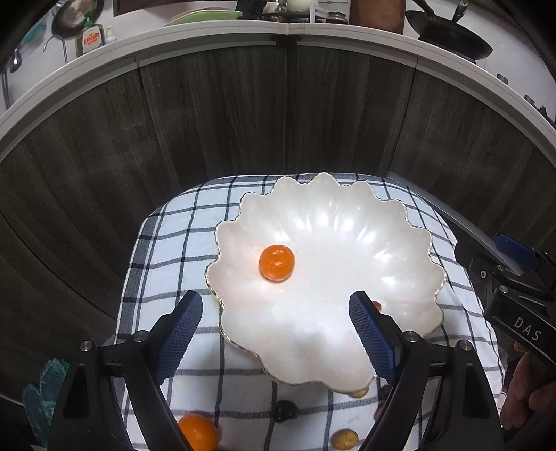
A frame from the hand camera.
Suppose a laser rangefinder on the camera measures both. Which reflection returns later, the dark cabinet fronts or the orange fruit at (x=277, y=263)?
=> The dark cabinet fronts.
Which fits the blank to make this false, farther from or closer to: 'the dark cabinet fronts is ___ the camera than the orange fruit at (x=277, y=263)'?
=> Closer to.
With the camera turning rightward, would whatever is at the centre of the current view leave the shot earlier or later than the checked cloth at (x=167, y=243)?
=> Later.
Once the picture is rotated 180 degrees, which would have the smaller top-origin y pixel value, the dark cabinet fronts or the orange fruit at (x=277, y=263)?
=> The orange fruit.
